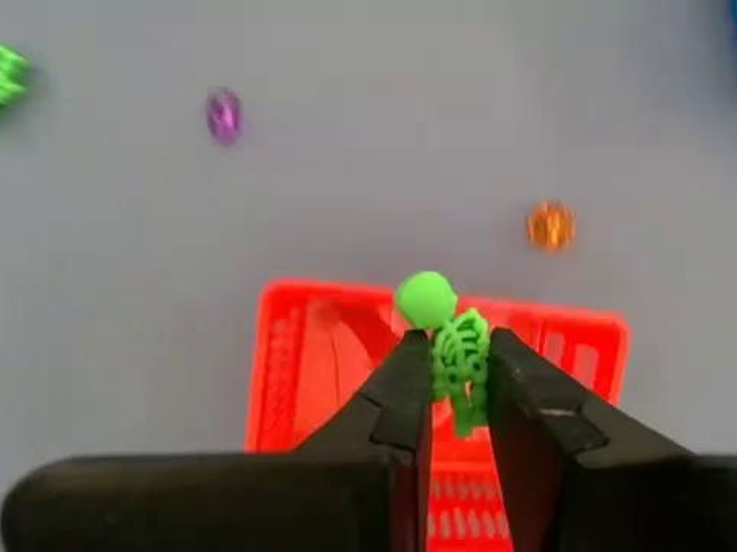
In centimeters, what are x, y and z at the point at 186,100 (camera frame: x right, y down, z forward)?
(-8.3, -8.1, 23.6)

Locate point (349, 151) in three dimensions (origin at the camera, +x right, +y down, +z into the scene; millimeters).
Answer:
(-9, -61, 244)

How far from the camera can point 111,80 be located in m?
0.233

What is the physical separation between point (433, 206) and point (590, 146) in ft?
0.297

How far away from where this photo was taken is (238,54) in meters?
0.235

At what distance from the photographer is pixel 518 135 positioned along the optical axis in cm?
24.9

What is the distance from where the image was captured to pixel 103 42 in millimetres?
231

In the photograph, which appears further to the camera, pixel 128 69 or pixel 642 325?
pixel 642 325

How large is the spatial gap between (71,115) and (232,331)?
0.395ft

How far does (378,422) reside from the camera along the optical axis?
0.065 metres

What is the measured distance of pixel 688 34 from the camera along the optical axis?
24.9cm

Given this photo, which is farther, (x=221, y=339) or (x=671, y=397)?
(x=671, y=397)

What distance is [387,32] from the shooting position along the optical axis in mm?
239

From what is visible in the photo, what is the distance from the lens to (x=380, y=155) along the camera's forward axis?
24.5cm

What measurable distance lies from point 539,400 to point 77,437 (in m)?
0.247

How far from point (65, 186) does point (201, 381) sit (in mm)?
108

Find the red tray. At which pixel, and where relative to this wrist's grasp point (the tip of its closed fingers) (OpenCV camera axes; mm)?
(309, 368), offset (-49, 28, 142)

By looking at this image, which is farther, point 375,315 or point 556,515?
point 375,315
